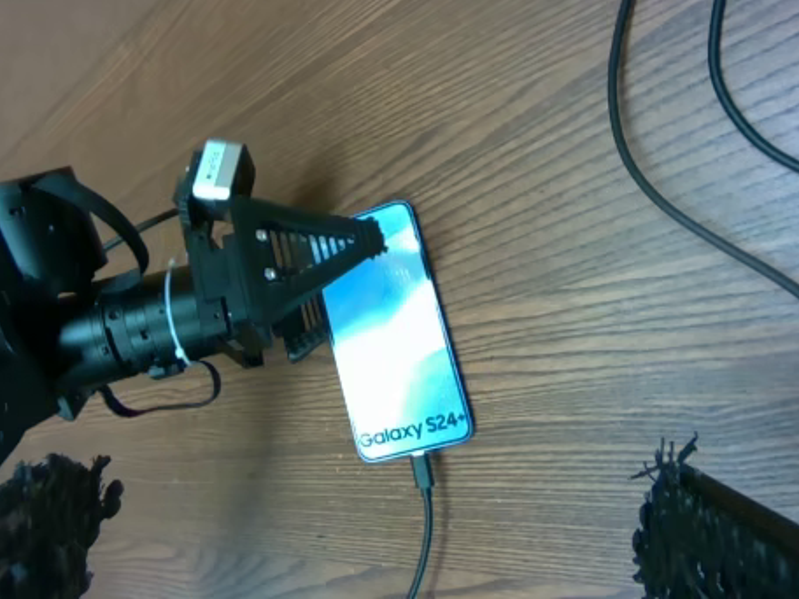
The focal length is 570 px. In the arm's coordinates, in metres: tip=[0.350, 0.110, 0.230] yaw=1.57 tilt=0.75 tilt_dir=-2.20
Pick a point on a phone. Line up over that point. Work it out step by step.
Phone: at (391, 345)
Spot straight below the gripper: (667, 347)
Offset right in the picture: about -0.166 m
Offset up in the picture: about -0.012 m
Picture right, in the arm's axes = (cos(yaw), sin(yaw)) = (cos(1.57), sin(1.57)) = (0.001, 1.000)
Picture up, in the arm's axes = (-sin(yaw), cos(yaw)) = (-1.000, 0.001)
Move = offset right * picture right + offset up * picture up = -0.166 * (0.001, 1.000) + (-0.012) * (-1.000, 0.001) = (0.012, -0.166) m
Goal = tip + move = (0.350, 0.110) + (0.012, -0.166) = (0.362, -0.056) m
Length of the move = sqrt(0.012^2 + (-0.166)^2) = 0.166 m
Lined up before the move (within 0.02 m)? 0.166 >= 0.02, so no
